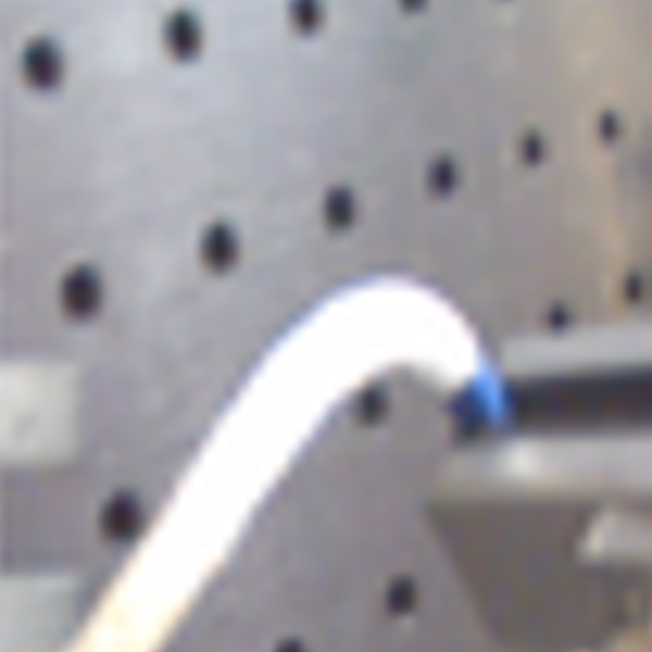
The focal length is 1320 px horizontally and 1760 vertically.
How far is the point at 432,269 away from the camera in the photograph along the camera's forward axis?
0.717 ft

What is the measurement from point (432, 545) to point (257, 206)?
0.05 meters

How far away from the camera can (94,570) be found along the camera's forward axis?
17.4 cm

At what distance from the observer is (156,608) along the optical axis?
0.387 feet

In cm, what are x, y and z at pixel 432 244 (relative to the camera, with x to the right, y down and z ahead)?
(1.8, -1.0, 21.9)

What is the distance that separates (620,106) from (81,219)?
0.12m

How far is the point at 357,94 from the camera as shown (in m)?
0.21

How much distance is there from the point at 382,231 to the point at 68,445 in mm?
81

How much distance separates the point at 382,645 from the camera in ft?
0.68

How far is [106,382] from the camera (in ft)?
0.58

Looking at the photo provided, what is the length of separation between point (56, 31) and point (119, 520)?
5.3cm

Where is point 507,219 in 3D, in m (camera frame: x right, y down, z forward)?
(0.032, -0.014, 0.232)

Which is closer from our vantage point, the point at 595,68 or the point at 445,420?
the point at 445,420

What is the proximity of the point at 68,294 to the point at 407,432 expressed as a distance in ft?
0.20

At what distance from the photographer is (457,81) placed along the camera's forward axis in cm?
22.5

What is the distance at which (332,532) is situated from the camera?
20.1 cm

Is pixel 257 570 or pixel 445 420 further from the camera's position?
pixel 445 420

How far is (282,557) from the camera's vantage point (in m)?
0.20

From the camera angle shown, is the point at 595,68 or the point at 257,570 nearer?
the point at 257,570

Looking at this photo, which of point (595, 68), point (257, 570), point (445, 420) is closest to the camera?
point (257, 570)

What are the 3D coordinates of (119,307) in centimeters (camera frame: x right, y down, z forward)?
(-2.8, -0.2, 17.9)

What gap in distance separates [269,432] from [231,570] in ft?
0.24

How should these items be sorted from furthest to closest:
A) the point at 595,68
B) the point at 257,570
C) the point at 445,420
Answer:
the point at 595,68
the point at 445,420
the point at 257,570
